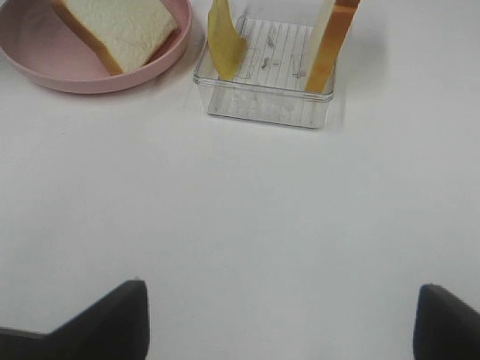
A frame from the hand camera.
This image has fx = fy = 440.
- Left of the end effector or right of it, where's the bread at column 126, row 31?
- Left
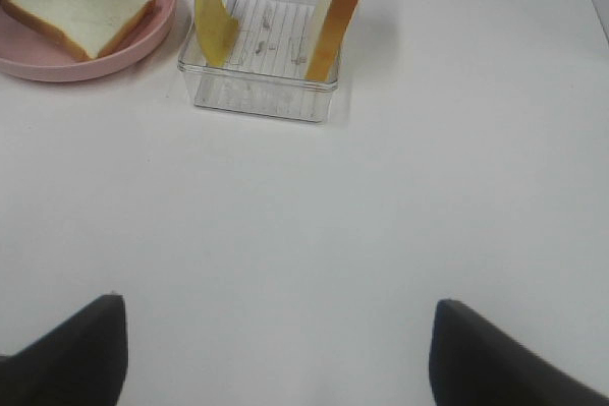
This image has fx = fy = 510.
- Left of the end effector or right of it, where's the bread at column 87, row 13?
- Left
